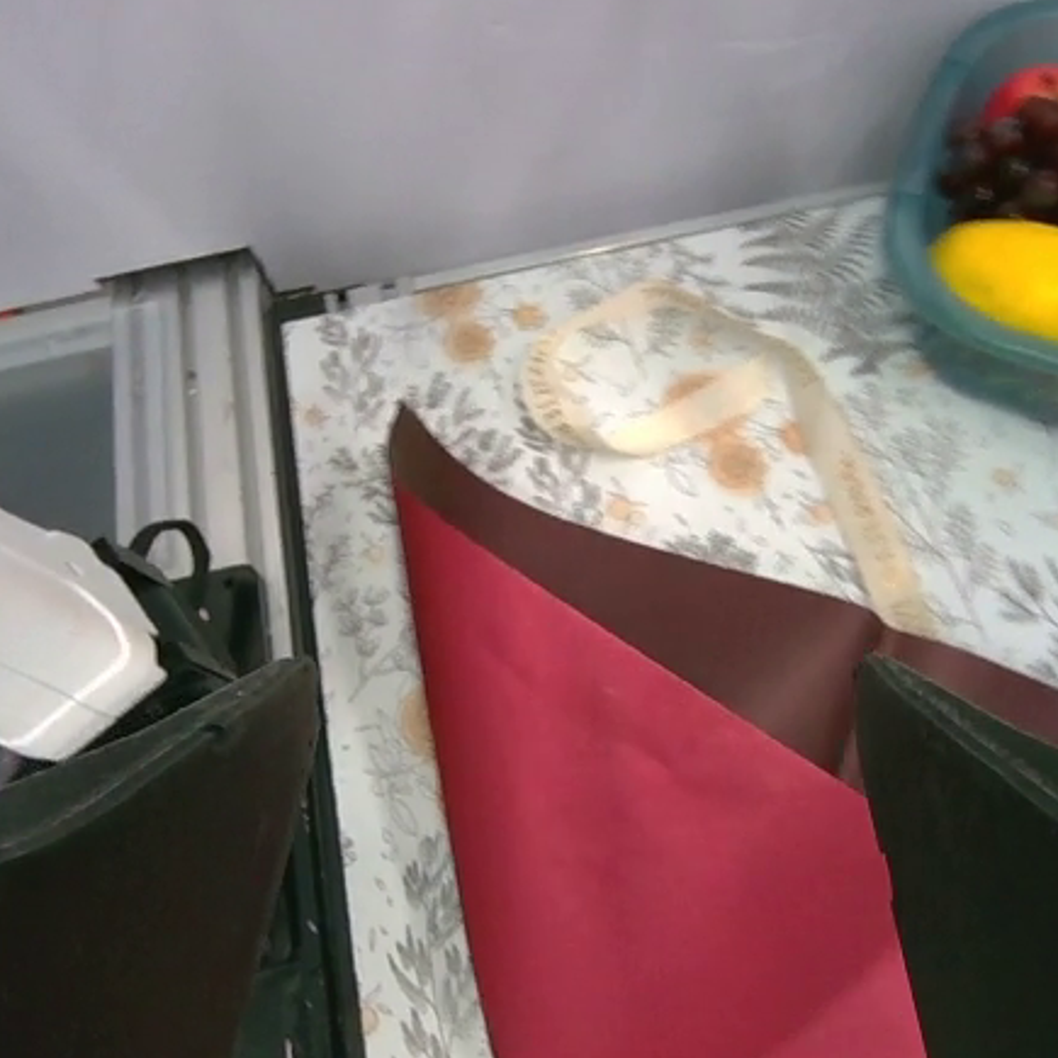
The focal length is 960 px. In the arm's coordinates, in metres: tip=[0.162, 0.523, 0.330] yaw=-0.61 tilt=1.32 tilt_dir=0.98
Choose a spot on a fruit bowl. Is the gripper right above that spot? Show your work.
Fruit bowl: at (1032, 373)
Where the gripper would land: (629, 894)
Gap right in the picture ≈ 0.203 m
Gap up in the picture ≈ 0.238 m
Picture right, in the arm's axes = (cos(yaw), sin(yaw)) = (cos(-0.61), sin(-0.61)) = (0.820, -0.573)
Picture up, in the arm's axes = (-sin(yaw), cos(yaw)) = (0.573, 0.820)
Move = gap right * picture right + gap up * picture up = 0.203 * (0.820, -0.573) + 0.238 * (0.573, 0.820) = (0.303, 0.079) m
New position = tip + move = (0.162, 0.523) + (0.303, 0.079) = (0.465, 0.602) m
Length of the move = sqrt(0.303^2 + 0.079^2) = 0.313 m
Lined up (within 0.02 m)? 0.313 >= 0.02, so no
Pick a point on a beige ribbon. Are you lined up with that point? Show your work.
Beige ribbon: at (847, 477)
Where the gripper would land: (629, 894)
Gap right in the picture ≈ 0.117 m
Gap up in the picture ≈ 0.208 m
Picture right, in the arm's axes = (cos(yaw), sin(yaw)) = (cos(-0.61), sin(-0.61)) = (0.820, -0.573)
Picture up, in the arm's axes = (-sin(yaw), cos(yaw)) = (0.573, 0.820)
Move = gap right * picture right + gap up * picture up = 0.117 * (0.820, -0.573) + 0.208 * (0.573, 0.820) = (0.215, 0.104) m
New position = tip + move = (0.162, 0.523) + (0.215, 0.104) = (0.377, 0.627) m
Length of the move = sqrt(0.215^2 + 0.104^2) = 0.239 m
Lined up (within 0.02 m)? 0.239 >= 0.02, so no
